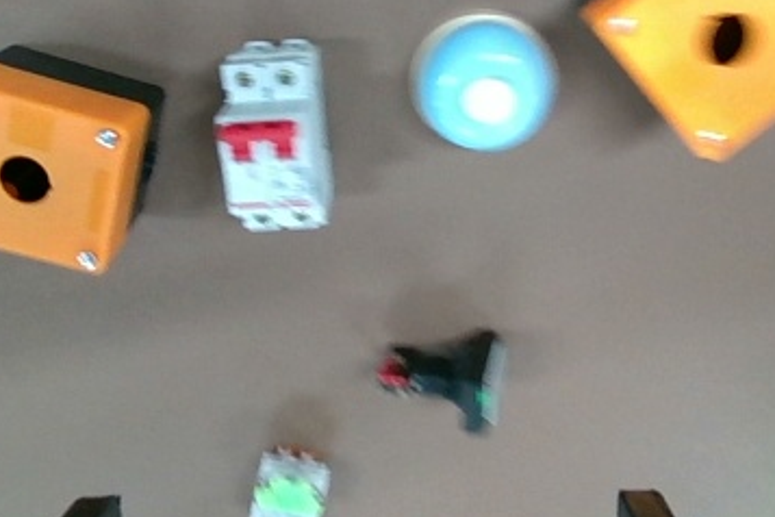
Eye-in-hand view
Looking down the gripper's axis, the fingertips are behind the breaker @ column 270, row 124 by 189 mm.
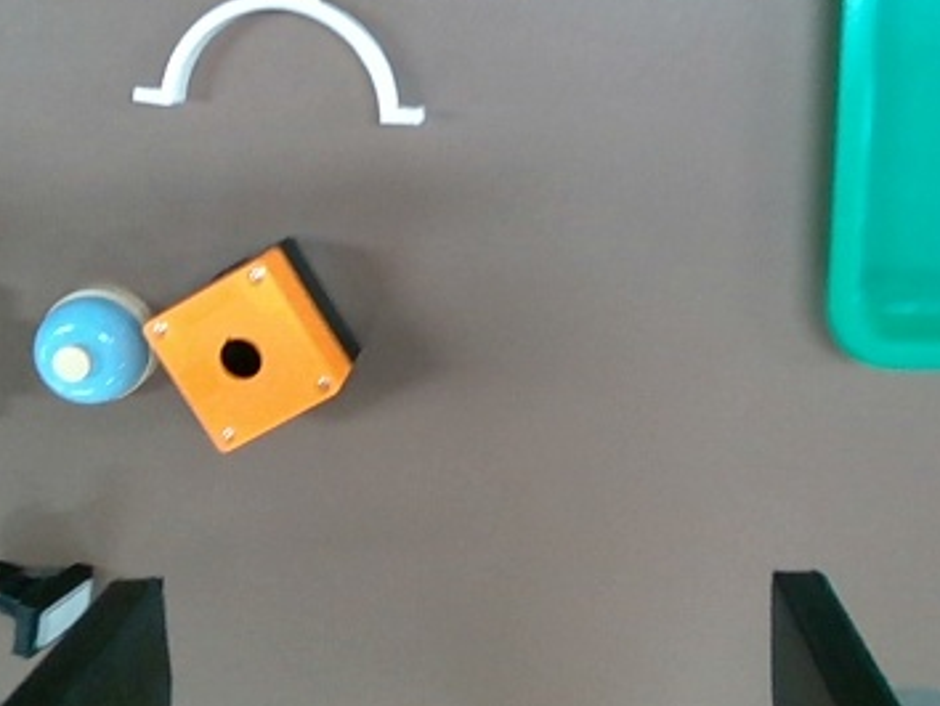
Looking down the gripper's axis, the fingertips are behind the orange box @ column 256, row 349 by 358 mm.
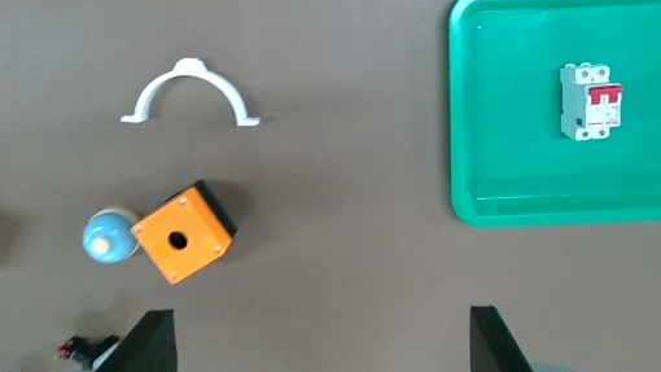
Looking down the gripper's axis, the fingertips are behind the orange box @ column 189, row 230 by 364 mm.
